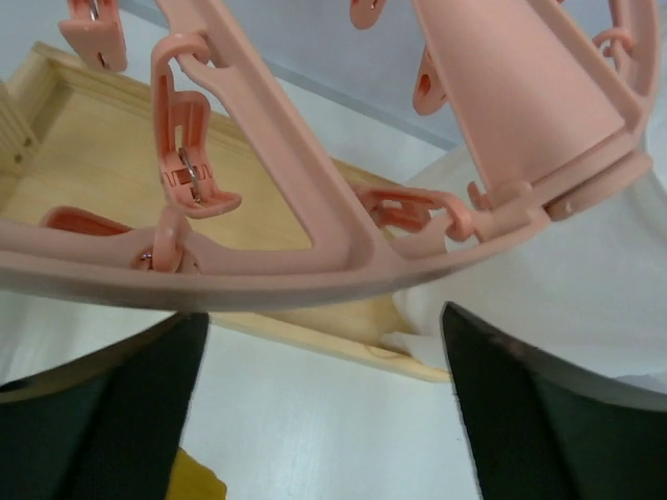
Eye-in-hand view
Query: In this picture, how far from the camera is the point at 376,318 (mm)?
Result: It's about 533 mm away.
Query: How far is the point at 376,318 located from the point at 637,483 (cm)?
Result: About 47.6 cm apart.
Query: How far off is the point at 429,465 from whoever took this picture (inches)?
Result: Around 19.9 in.
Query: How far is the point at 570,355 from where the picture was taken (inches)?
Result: Around 11.7 in.
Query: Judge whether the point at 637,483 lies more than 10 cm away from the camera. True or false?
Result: false
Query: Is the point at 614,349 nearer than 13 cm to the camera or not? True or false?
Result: false
